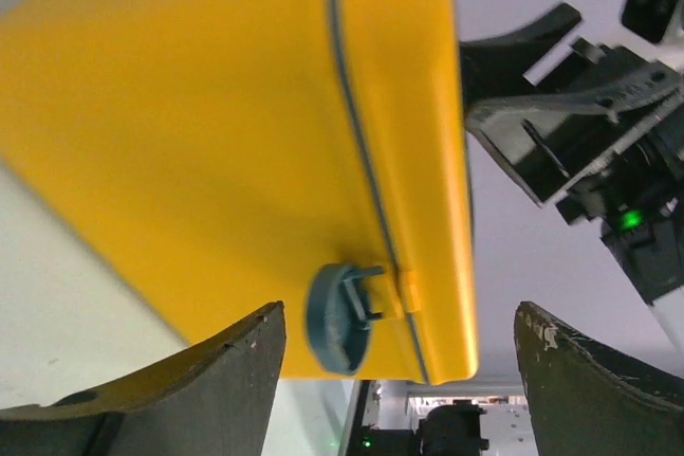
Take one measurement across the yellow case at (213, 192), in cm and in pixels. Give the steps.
Real size ≈ 15.3 cm
Edges: (35, 192), (467, 192)
Size in the image = 467 - 35 = 432 px
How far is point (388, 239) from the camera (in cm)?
17.1
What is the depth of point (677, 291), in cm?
37.5
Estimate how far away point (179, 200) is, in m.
0.161
